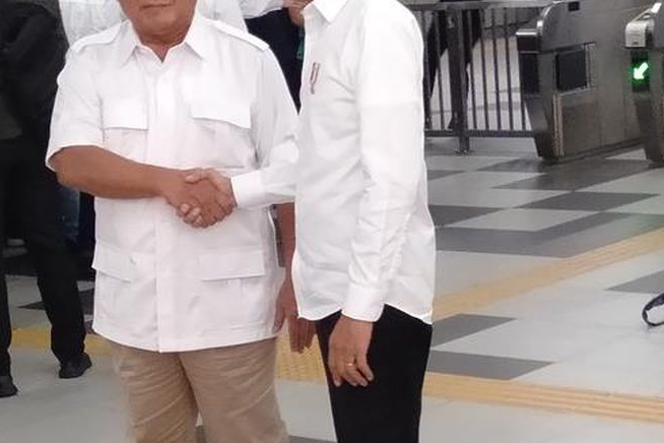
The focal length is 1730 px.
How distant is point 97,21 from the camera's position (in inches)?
297

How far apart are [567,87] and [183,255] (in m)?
8.02

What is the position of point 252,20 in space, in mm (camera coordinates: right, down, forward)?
(-428, -1078, 9275)

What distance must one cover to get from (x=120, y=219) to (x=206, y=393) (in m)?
0.41

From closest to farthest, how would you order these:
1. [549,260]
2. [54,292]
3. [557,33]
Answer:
1. [54,292]
2. [549,260]
3. [557,33]

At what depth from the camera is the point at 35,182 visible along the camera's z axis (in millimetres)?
6571

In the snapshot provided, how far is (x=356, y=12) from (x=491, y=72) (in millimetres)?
15279

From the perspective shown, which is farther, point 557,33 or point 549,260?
point 557,33

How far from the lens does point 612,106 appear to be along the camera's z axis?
38.5 ft

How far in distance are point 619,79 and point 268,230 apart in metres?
8.44

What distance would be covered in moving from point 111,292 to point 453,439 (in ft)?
6.61

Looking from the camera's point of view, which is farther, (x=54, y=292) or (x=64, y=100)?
(x=54, y=292)

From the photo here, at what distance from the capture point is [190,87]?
144 inches

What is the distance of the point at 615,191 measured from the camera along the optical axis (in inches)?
397

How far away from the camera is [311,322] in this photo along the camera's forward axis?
11.1ft

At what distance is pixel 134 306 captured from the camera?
11.9ft

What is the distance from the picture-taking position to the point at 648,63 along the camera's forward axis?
1096cm

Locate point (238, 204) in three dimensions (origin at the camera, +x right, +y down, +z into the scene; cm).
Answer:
(-19, -3, 357)

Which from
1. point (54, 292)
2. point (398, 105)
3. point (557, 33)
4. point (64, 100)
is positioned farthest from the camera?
point (557, 33)

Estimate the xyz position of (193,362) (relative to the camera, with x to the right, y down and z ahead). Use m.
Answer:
(-0.29, 0.29, 3.61)

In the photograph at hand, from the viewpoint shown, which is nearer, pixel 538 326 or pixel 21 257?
pixel 538 326

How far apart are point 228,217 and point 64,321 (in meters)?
3.14

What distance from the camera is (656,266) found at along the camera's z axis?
7860 mm
